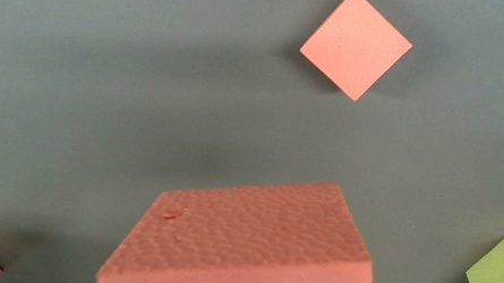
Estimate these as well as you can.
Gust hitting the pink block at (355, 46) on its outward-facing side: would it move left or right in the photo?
left

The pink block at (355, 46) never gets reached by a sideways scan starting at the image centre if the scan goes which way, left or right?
left

